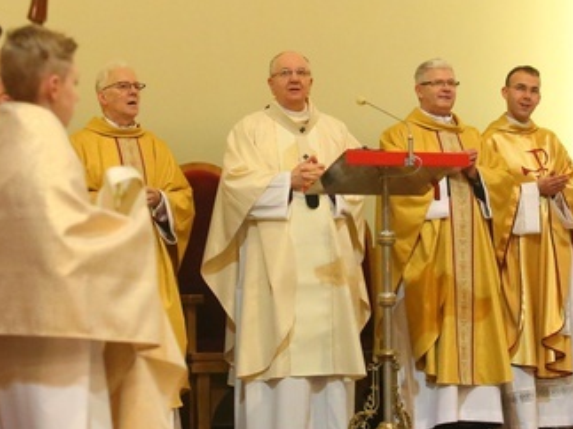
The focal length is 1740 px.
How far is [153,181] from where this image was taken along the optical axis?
9.43m

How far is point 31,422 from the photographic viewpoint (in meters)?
4.46

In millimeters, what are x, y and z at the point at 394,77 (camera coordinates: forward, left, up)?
(11245, -703, 893)

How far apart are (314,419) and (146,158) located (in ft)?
5.52

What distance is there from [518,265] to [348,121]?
6.45 ft

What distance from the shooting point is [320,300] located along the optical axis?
9.18 metres

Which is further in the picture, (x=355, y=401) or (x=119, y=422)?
(x=355, y=401)

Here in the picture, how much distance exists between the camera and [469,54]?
1144 cm

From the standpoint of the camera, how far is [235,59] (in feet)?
35.7

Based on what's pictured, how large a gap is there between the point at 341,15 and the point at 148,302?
683 cm

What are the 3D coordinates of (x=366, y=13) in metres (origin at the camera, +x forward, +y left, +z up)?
(11.22, -0.52, 1.31)

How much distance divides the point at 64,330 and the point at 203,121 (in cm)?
648

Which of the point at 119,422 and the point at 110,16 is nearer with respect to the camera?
the point at 119,422

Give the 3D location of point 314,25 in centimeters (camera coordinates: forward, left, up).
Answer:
(1110, -18, 121)

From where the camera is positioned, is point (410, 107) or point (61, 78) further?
point (410, 107)

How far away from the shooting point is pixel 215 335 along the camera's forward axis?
10083 mm

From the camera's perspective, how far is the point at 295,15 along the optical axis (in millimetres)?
11054

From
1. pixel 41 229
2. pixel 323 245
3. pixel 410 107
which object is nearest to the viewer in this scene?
pixel 41 229

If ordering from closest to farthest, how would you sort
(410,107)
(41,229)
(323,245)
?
(41,229) < (323,245) < (410,107)

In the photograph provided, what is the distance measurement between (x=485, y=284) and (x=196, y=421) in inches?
67.5

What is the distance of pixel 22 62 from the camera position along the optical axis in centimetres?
456

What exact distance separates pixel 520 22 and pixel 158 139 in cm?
285

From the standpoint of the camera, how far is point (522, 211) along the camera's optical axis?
376 inches
